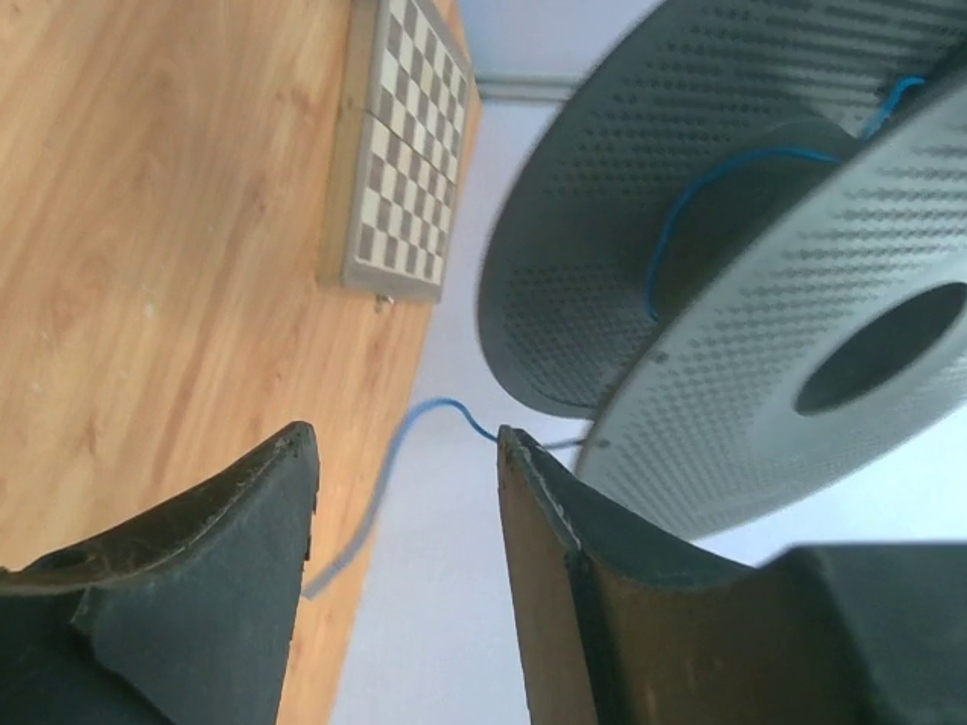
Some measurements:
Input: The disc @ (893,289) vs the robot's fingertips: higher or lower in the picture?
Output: In the picture, the disc @ (893,289) appears higher than the robot's fingertips.
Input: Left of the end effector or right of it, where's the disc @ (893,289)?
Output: Confirmed: right.
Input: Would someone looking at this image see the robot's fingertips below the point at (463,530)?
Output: No.
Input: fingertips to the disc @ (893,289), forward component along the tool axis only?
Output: 3.1 centimeters forward.
